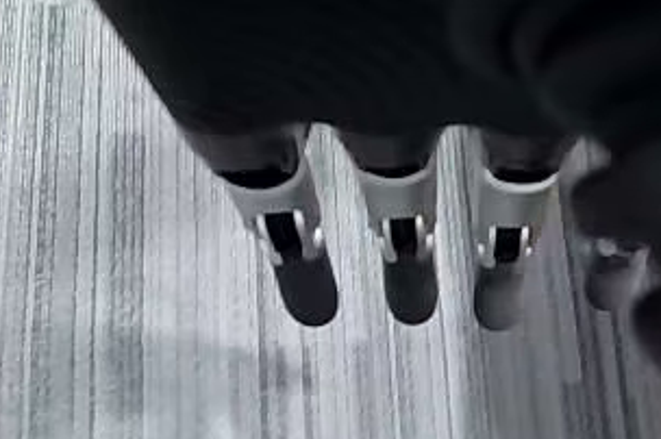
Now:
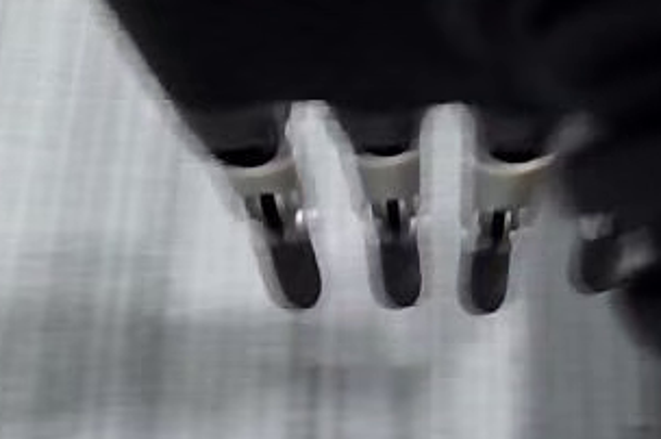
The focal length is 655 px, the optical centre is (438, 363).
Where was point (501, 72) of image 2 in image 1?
on the gripper
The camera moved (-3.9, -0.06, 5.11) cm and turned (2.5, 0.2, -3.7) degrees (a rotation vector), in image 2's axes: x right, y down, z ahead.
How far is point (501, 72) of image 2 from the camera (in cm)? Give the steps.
Same point in image 1: it moves with the camera, so can't triangulate
Depth by eye ≈ 7.7 cm
